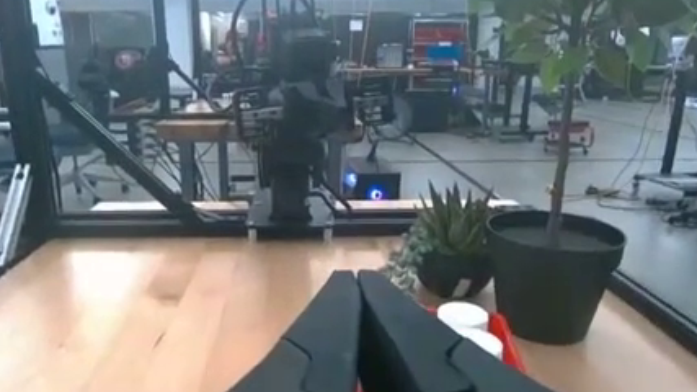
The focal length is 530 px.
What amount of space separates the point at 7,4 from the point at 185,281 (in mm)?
426

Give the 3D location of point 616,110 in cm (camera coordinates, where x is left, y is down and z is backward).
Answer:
(-265.6, -85.0, -549.9)

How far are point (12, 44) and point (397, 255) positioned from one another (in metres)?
0.562

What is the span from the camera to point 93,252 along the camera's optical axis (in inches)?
27.11

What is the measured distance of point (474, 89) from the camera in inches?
204.15

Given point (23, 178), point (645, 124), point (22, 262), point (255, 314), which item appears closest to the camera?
point (255, 314)

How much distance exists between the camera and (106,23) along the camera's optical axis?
331.8 centimetres

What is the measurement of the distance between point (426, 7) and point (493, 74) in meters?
1.029

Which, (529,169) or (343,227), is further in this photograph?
(529,169)

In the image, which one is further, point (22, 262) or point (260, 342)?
point (22, 262)

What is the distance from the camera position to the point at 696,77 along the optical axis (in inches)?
149.50

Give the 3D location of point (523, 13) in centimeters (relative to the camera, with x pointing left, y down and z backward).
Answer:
(-13.5, -14.1, -42.6)

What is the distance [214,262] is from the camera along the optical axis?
66.8 cm

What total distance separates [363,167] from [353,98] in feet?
8.022

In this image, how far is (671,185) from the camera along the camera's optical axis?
156.63 inches

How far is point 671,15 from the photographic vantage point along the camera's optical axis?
1.224ft

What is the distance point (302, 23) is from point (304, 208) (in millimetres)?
257

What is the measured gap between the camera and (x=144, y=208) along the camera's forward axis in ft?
2.673

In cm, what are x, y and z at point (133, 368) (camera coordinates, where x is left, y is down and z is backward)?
(18.3, 14.6, -43.1)

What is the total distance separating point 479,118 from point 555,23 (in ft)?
16.534

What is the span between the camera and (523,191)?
13.011ft

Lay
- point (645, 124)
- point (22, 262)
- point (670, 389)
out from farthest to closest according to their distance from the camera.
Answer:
point (645, 124) > point (22, 262) > point (670, 389)

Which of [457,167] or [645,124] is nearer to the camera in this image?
[457,167]
